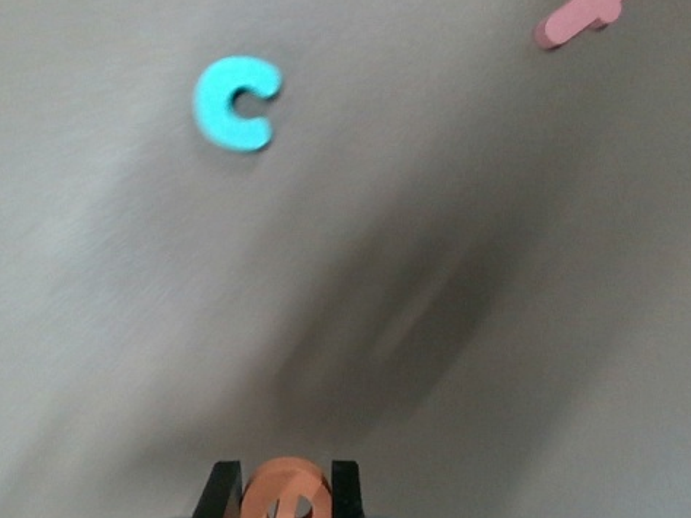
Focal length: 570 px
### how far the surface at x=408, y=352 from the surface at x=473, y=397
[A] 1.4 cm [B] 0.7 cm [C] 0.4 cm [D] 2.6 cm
[D] 2.6 cm

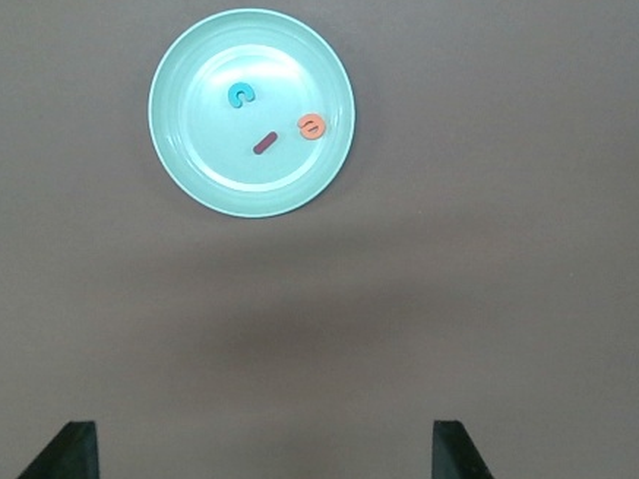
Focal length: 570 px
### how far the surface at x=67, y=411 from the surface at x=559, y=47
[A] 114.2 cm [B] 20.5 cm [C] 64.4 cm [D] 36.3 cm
[C] 64.4 cm

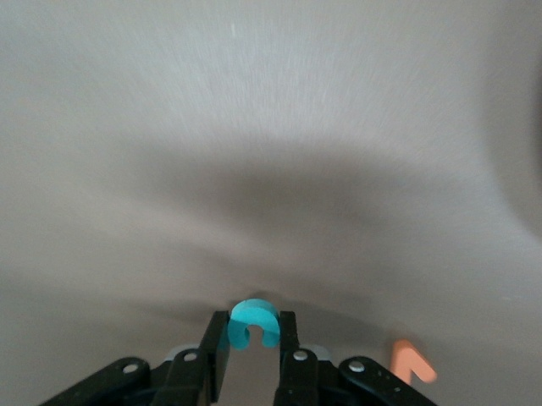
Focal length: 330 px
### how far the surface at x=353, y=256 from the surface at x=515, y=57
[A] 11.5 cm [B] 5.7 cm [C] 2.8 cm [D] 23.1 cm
[A] 11.5 cm

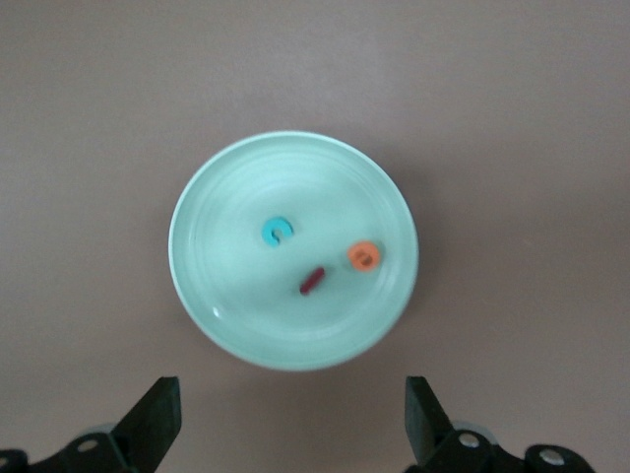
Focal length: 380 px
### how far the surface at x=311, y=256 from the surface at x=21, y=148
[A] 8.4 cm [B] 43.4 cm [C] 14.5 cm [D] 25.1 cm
[D] 25.1 cm

